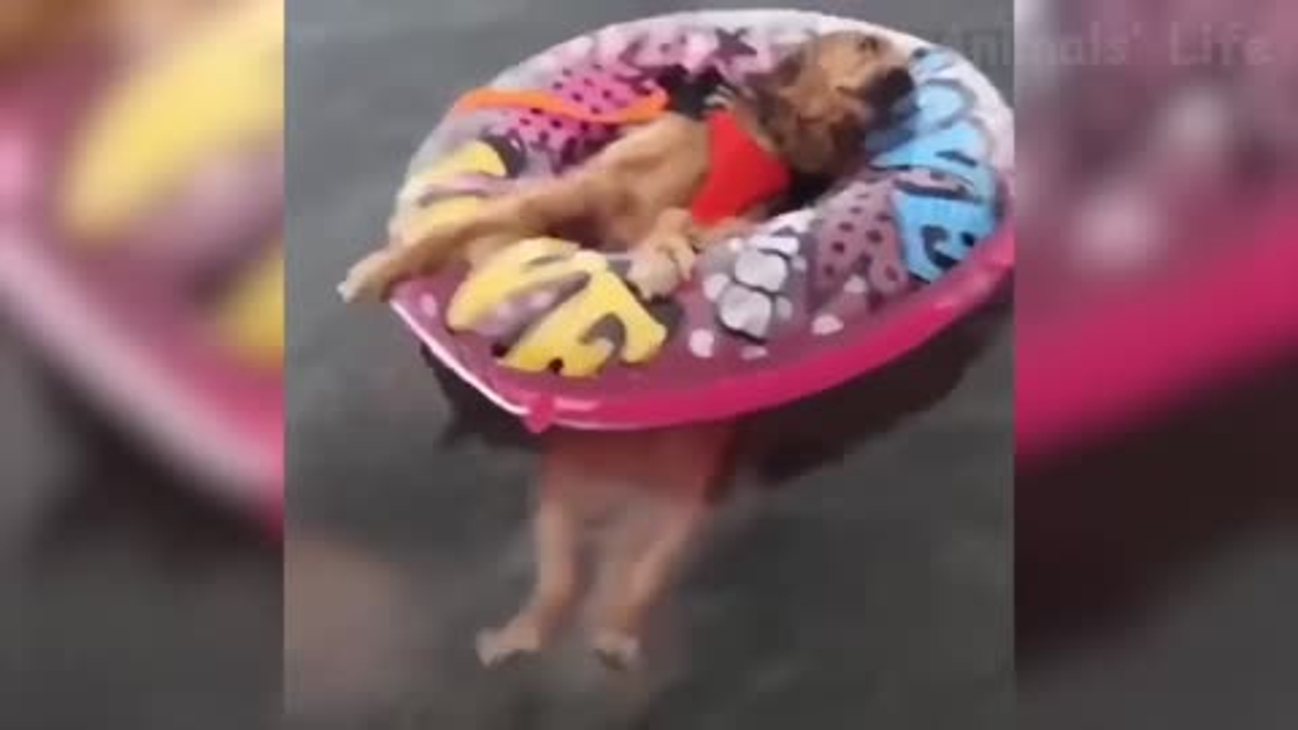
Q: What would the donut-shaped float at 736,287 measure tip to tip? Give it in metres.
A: I make the donut-shaped float at 736,287 about 0.73 metres.
